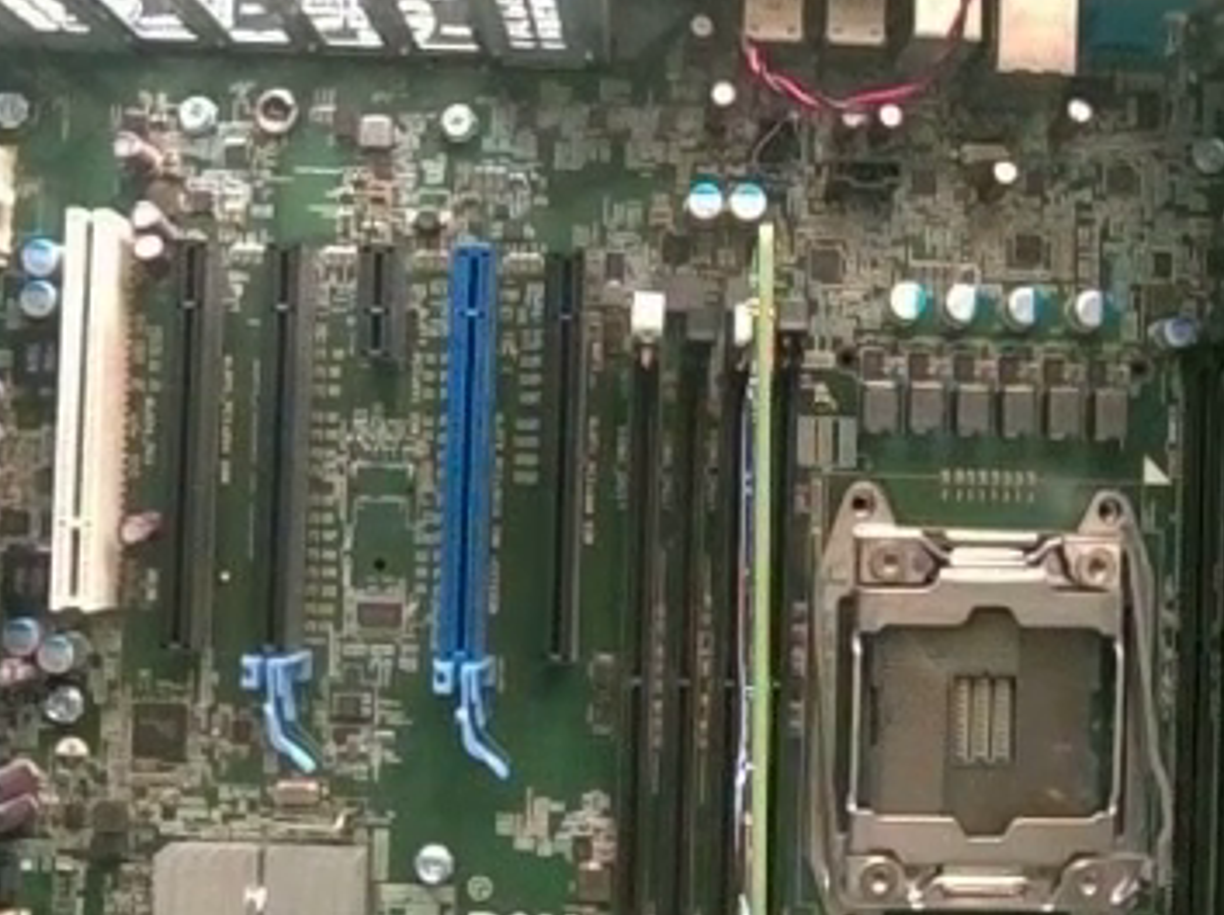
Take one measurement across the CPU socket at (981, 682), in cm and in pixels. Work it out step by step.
Physical size ≈ 8.3 cm
Endpoints: (975, 909), (986, 532)
Size in pixels = √((986 - 975)² + (909 - 532)²) = 377 px
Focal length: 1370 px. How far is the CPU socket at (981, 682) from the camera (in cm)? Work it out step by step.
Distance = focal length × physical size / size in pixels = 1370 × 8.3 / 377 = 30.2 cm
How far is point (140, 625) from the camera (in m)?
0.301
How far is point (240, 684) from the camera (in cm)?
30.1
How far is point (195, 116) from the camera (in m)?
0.304
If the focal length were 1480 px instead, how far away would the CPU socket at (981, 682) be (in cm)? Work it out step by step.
Distance = focal length × physical size / size in pixels = 1480 × 8.3 / 377 = 32.6 cm
